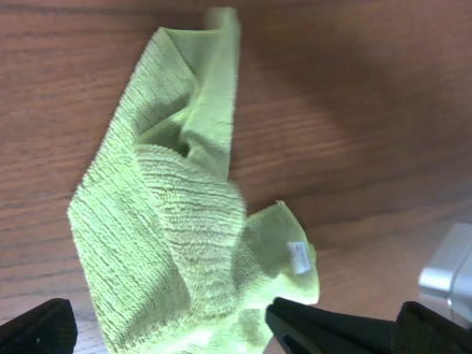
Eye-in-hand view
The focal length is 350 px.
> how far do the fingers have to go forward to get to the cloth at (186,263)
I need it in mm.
98 millimeters
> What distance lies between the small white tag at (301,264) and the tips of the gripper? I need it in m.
0.166 meters
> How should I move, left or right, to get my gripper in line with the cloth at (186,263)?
Left
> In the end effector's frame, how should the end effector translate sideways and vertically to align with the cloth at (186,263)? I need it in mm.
26 millimeters left, 56 millimeters down
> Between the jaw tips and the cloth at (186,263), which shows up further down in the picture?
The jaw tips
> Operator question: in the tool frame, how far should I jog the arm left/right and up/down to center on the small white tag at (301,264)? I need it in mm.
51 millimeters right, 84 millimeters down
